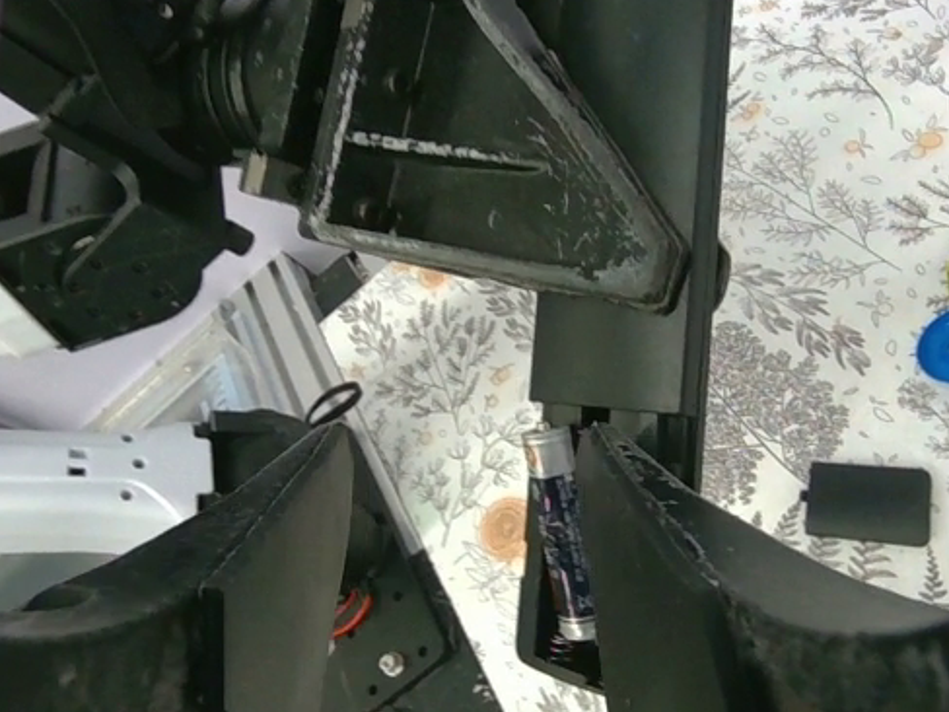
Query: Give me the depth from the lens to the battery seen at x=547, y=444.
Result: 16.9 centimeters.
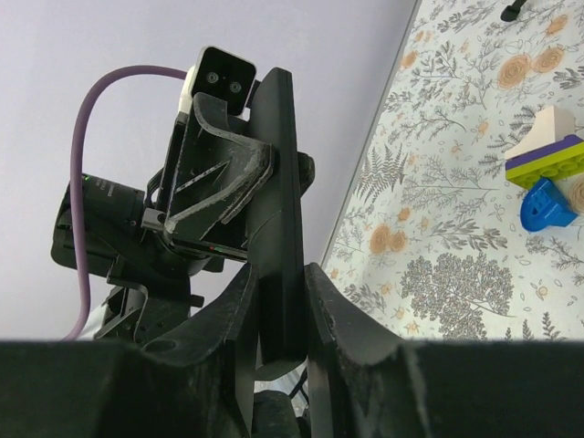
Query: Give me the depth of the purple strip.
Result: 32.5 centimeters.
